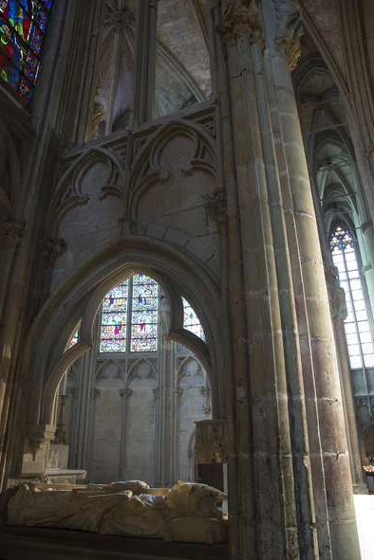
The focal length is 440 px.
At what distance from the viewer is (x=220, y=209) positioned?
493cm

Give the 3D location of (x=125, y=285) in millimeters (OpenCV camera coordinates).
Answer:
(-2084, 194, 14914)

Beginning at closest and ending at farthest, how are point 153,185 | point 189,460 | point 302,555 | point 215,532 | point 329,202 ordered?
point 302,555 < point 215,532 < point 153,185 < point 189,460 < point 329,202

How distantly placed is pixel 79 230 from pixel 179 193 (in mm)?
1704

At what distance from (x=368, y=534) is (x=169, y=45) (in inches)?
523

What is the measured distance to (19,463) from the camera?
5.48 metres

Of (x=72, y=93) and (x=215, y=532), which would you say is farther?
(x=72, y=93)

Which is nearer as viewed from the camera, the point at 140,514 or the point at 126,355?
the point at 140,514

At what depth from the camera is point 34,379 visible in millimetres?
5865

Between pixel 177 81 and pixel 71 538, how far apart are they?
13395 mm

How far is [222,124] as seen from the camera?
515 cm

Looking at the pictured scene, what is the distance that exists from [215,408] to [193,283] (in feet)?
5.04

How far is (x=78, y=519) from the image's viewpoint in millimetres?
4573

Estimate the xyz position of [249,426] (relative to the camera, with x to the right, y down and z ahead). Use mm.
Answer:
(528, 1248, 3718)

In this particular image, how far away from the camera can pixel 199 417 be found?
12.5 m

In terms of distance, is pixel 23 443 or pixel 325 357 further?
pixel 23 443

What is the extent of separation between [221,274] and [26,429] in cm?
330

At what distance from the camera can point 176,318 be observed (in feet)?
18.3

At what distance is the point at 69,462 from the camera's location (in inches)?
491

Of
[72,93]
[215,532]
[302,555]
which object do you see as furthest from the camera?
[72,93]

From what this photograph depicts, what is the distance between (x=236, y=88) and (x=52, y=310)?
3.81 m

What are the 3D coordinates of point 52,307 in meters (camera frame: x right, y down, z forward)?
(-1.90, 0.39, 6.21)

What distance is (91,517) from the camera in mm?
4507
